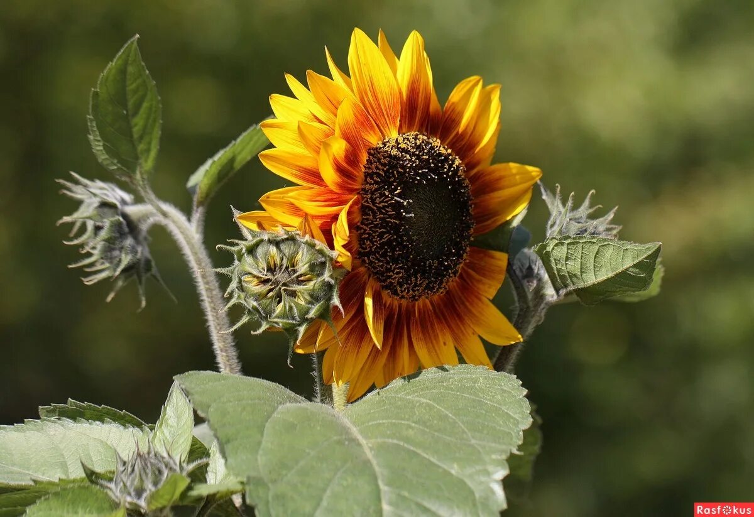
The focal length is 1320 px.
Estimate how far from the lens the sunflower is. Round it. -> approximately 51cm
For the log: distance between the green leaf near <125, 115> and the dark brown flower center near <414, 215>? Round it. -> approximately 13cm
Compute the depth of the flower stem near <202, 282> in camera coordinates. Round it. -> approximately 52cm
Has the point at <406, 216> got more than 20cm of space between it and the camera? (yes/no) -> yes
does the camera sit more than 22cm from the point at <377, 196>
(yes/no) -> yes
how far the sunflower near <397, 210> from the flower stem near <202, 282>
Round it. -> approximately 8cm
